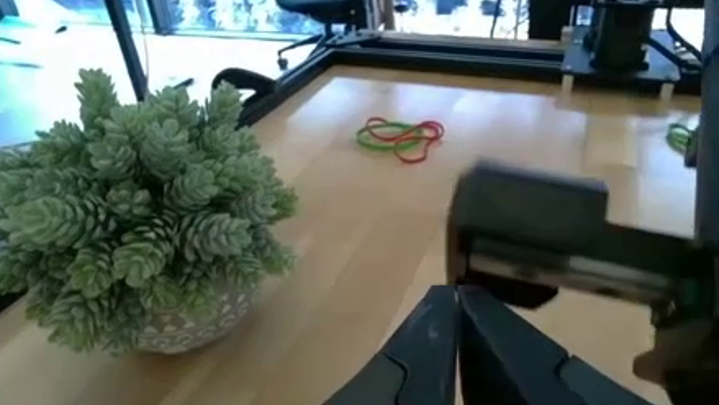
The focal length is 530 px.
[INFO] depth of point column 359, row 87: 65 cm
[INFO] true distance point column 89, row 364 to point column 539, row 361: 30 cm
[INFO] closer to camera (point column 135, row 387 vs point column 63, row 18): point column 135, row 387
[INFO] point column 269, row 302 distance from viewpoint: 34 cm
